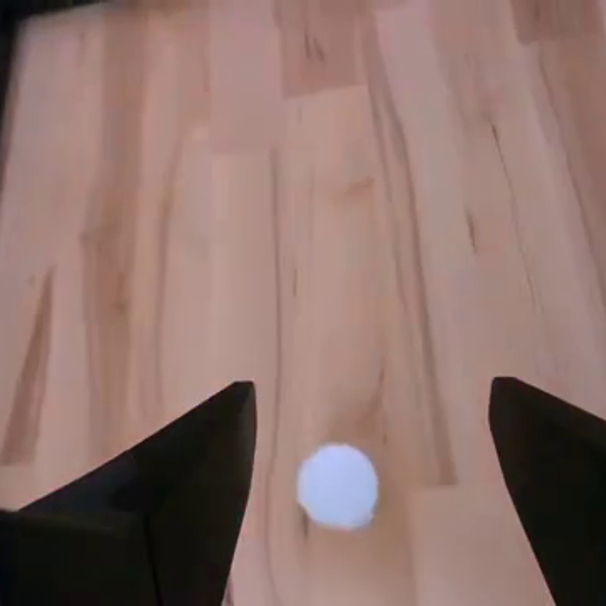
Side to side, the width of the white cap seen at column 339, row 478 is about 2.7 cm.
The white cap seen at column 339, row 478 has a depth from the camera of 18.2 cm.
